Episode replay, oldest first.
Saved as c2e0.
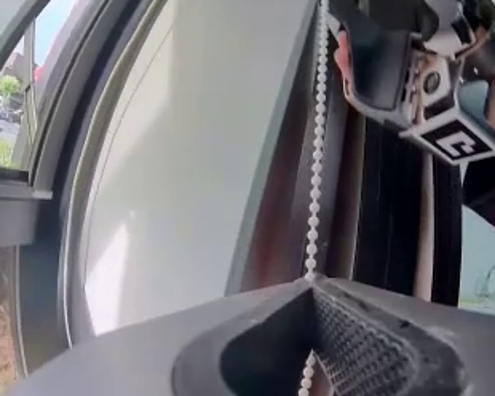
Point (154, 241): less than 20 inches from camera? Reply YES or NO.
YES.
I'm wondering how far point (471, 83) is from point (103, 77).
Best guess: 17.0 inches.
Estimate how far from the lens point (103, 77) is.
Depth: 12.4 inches.
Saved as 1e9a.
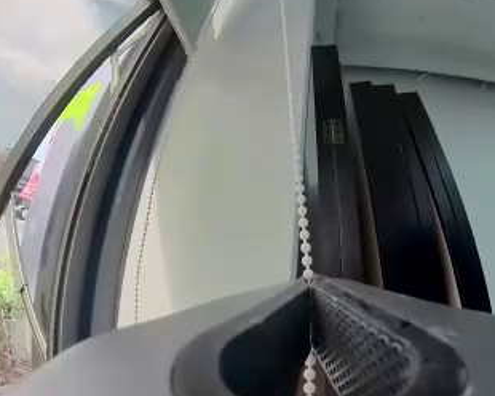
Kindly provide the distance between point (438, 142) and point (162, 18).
They're about 26.1 inches apart.
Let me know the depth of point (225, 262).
It's 12.3 inches away.
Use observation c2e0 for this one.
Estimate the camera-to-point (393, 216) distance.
15.6 inches, roughly.
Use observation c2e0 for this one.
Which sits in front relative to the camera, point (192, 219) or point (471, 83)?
Point (471, 83) sits closer.
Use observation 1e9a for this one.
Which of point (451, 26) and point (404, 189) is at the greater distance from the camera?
Looks like point (451, 26).
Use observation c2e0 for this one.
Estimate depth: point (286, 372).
It's roughly 3.5 inches from the lens.
